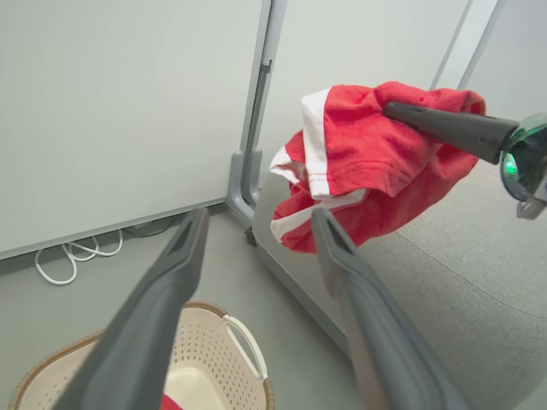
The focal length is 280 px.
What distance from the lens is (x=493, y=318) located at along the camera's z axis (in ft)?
1.123

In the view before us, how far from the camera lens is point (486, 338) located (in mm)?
342

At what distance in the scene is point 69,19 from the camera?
0.440 meters

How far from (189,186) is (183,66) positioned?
32.0 centimetres

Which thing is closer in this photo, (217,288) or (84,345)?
(84,345)

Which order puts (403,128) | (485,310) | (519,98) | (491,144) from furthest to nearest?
(519,98) → (485,310) → (403,128) → (491,144)

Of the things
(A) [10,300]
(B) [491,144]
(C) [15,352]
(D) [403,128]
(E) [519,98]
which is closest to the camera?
(B) [491,144]

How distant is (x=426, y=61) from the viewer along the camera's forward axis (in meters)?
1.243

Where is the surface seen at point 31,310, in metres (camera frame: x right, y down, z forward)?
(-0.497, 0.217, 0.550)

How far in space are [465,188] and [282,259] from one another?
40.4cm

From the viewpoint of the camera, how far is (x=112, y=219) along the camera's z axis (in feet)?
2.257

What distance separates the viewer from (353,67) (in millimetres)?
968

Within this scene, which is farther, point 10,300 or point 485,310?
point 10,300

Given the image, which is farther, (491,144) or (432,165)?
(432,165)

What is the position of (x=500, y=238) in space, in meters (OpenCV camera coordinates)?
(0.353, 0.052, 0.428)

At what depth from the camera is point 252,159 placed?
895 mm

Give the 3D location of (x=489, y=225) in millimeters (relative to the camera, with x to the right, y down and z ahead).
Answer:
(353, 33, 452)

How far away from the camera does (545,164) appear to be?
0.421ft

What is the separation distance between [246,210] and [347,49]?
0.629 meters

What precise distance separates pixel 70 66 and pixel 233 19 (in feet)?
1.174

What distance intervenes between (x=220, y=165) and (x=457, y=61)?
128.7cm

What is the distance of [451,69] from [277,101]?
1.062 metres

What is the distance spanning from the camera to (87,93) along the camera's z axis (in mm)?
515
